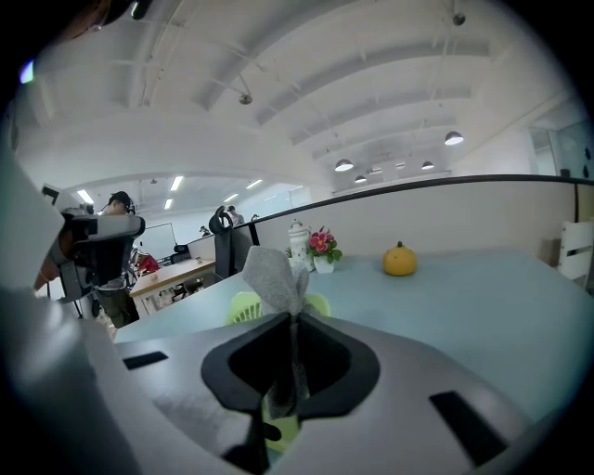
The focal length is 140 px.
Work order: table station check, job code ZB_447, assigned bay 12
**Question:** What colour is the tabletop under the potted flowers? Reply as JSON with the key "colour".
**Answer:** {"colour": "light blue-green"}

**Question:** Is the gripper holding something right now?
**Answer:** Yes, it is.

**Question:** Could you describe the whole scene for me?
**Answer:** A gripper is holding a piece of fabric over a pale table, with a light green container beneath it and a few decorative items near a low partition. Behind that is a bright, white-walled workspace with an arched ceiling and hanging lamps. A person in a dark cap stands off to the left near a wooden-topped desk.

**Question:** Is the spot at pixel 301,299 nearer to the camera than the spot at pixel 203,154, or the other way round? Use a full sentence.
**Answer:** Between the spot at pixel 203,154 and the spot at pixel 301,299, the lens is nearest to the spot at pixel 301,299.

**Question:** How far into the scene is the spot at 242,307, counting from the camera? Use a full sentence.
**Answer:** The spot at 242,307 has a depth from the camera of 6.4 inches.

**Question:** For the spot at pixel 343,140 and the cloth at 273,274, which is farther from the camera? Use a full sentence.
**Answer:** When the spot at pixel 343,140 and the cloth at 273,274 are compared by camera distance, the farther is the spot at pixel 343,140.

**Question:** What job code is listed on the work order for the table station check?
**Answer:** ZB_447

**Question:** Could you estimate how much farther the spot at pixel 295,132 is from the camera than the spot at pixel 280,261? Use a full sentence.
**Answer:** Taking the spot at pixel 280,261 as the reference, the spot at pixel 295,132 is farther away by 133.0 inches.

